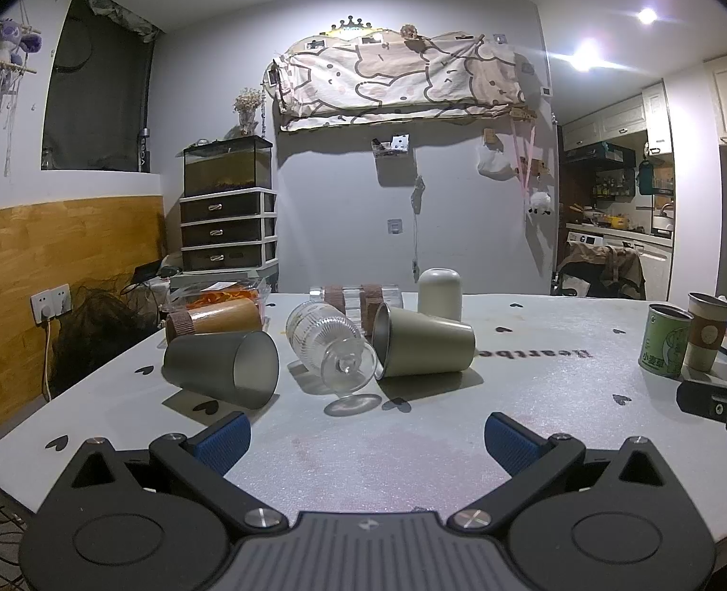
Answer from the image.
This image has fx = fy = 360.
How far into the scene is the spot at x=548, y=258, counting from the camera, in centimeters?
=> 129.3cm.
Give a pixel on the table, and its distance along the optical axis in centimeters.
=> x=464, y=413, 30.7cm
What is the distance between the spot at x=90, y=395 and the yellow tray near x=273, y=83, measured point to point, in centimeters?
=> Not in the image.
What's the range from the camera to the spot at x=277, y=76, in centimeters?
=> 118.9cm.
